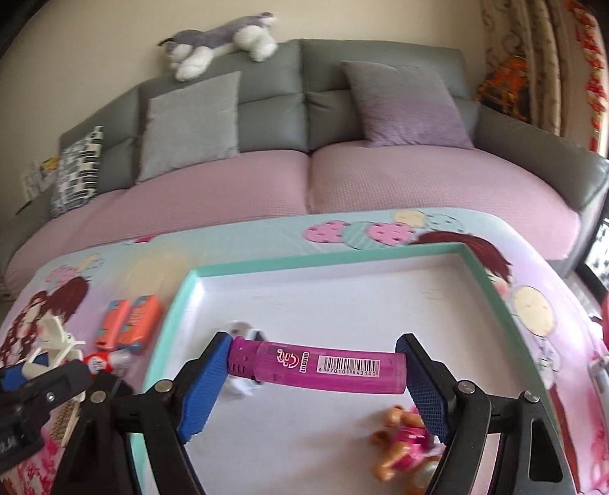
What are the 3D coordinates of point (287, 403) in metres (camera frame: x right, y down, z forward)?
(-0.013, 0.111, 0.155)

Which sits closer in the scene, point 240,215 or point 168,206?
point 240,215

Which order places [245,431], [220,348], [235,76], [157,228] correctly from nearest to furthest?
1. [220,348]
2. [245,431]
3. [157,228]
4. [235,76]

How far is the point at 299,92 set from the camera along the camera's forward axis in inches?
34.37

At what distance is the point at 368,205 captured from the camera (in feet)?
1.42

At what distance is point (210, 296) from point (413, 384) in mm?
222

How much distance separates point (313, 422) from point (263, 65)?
1105mm

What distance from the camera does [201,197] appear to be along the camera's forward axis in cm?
52.0

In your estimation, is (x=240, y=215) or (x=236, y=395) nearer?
(x=236, y=395)

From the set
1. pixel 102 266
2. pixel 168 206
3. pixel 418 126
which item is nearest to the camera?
pixel 102 266

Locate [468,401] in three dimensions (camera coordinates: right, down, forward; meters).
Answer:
(0.051, 0.047, 0.055)

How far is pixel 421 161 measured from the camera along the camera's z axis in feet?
1.82

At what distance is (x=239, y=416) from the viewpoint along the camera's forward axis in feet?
0.49

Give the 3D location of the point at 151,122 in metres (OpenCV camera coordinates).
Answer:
(-0.590, -0.498, 0.753)

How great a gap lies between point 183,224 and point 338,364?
43.3 cm

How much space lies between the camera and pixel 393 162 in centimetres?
55.2

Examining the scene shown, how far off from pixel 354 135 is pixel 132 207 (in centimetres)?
75.5

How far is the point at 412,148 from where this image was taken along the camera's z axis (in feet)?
2.17

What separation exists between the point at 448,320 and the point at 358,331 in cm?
8.2

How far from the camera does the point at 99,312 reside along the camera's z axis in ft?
0.82

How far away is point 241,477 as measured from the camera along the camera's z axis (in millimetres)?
109

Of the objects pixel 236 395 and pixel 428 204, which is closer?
pixel 236 395

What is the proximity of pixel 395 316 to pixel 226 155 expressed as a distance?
751mm
